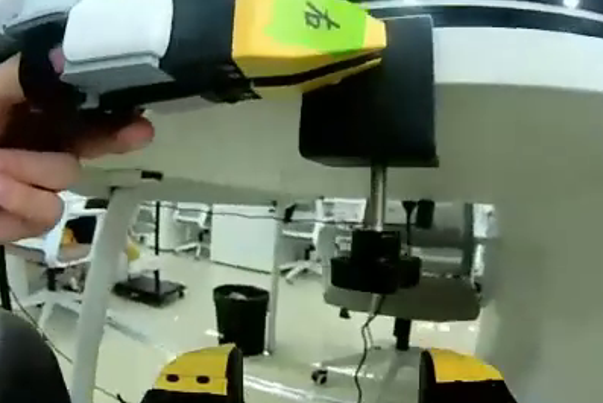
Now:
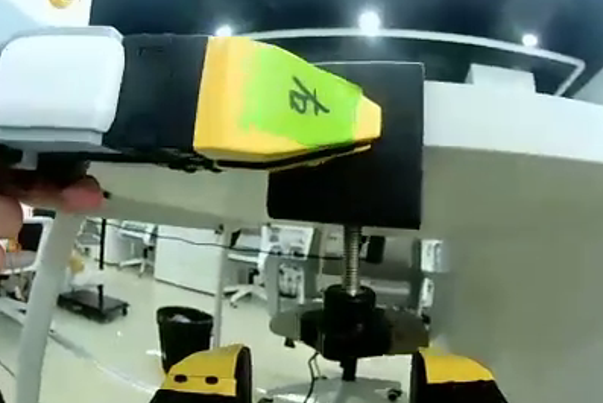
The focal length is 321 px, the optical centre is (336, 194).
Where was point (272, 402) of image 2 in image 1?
[326, 373]
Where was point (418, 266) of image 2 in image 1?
[470, 233]
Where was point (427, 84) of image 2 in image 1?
[438, 30]
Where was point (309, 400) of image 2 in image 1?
[361, 370]
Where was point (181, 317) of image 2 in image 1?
[237, 294]
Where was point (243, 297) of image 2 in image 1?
[299, 273]
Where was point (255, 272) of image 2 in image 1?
[311, 248]
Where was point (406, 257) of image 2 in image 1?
[458, 224]
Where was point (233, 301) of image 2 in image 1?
[289, 278]
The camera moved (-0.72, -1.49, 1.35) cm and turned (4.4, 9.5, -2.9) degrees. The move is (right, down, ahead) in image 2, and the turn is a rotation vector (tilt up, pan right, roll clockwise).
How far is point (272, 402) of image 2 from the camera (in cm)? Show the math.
Match in image 1: (326, 373)
Lens distortion: too large to triangulate
Depth by eye ≈ 103.7 cm
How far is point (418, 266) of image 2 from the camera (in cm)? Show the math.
Match in image 1: (470, 233)
Lens distortion: too large to triangulate
Depth by eye ≈ 124.3 cm
